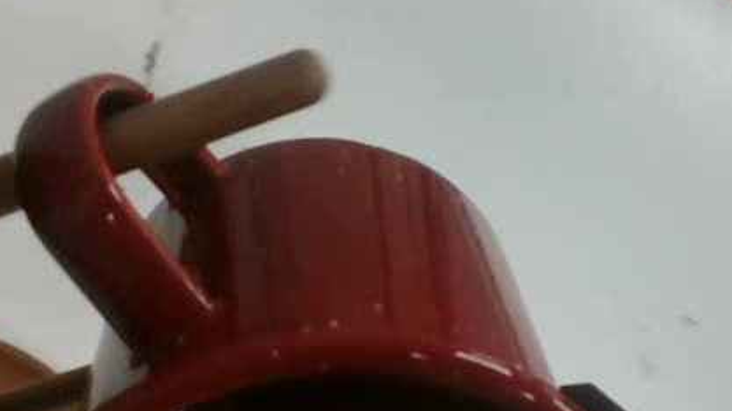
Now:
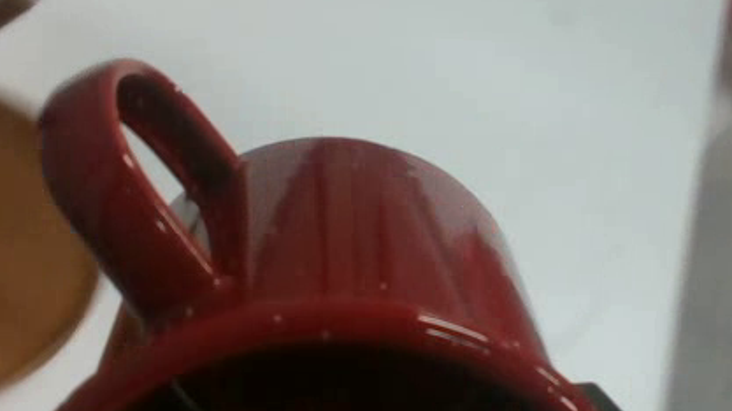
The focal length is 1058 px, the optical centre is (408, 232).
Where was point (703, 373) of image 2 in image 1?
out of view
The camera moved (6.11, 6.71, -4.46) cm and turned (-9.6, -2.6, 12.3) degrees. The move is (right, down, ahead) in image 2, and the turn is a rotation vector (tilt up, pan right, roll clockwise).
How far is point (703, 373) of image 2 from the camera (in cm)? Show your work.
Same point in image 1: out of view, so can't triangulate
Depth by eye ~ 108.2 cm
